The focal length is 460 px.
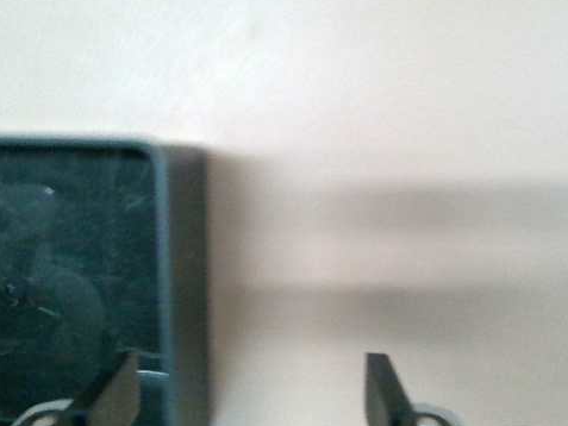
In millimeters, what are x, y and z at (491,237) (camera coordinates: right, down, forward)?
(133, 16, 294)

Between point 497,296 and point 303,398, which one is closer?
point 497,296

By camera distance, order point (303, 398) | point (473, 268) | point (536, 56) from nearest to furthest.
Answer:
point (536, 56), point (473, 268), point (303, 398)

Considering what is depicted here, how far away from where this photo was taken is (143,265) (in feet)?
1.055

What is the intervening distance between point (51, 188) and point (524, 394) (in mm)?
353

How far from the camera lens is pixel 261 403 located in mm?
337

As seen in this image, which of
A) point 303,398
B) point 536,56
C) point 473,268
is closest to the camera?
point 536,56

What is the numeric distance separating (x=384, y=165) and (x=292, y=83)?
0.078 meters

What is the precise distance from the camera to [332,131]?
0.293m

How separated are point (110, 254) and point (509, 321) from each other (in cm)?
27.4

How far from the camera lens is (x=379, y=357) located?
0.145 metres

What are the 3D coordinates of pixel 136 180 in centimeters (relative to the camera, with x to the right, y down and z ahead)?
(-10.0, -2.2, 31.1)

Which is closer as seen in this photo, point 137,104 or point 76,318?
point 137,104

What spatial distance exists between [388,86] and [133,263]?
20.8 cm

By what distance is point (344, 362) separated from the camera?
32.3cm

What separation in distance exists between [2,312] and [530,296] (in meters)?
0.371

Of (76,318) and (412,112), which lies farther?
(76,318)

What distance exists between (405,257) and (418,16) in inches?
5.95

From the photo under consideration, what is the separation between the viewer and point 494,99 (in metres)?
0.277

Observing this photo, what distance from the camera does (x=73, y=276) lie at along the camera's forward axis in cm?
32.9

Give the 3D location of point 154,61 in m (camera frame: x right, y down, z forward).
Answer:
(-0.085, -0.099, 0.299)

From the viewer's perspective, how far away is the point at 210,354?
0.331 m

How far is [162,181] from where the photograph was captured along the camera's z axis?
22.0 centimetres
